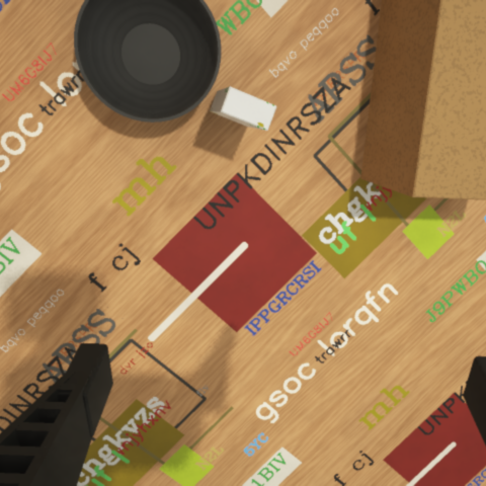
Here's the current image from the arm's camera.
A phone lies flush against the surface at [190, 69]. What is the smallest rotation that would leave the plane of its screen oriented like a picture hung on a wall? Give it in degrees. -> 51 deg.
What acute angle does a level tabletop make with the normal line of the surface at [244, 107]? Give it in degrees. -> 90 deg.
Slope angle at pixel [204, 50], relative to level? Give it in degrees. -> 53 deg.
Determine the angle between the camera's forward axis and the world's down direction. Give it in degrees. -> 17 deg.
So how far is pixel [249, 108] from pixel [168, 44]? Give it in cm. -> 10.1 centimetres.
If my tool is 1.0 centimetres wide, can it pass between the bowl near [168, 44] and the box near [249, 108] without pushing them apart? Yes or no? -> No.
